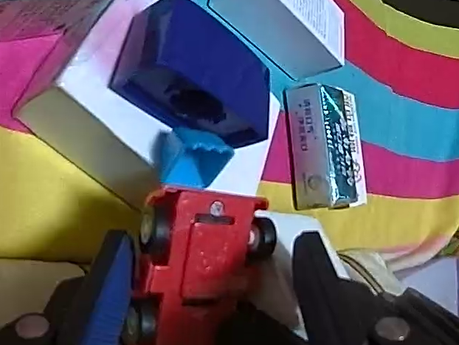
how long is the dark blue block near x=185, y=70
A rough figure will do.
5 cm
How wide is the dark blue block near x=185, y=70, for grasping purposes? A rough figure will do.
3 cm
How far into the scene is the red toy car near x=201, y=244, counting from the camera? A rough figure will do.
11 cm
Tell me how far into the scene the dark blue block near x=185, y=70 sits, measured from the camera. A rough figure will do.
12 cm
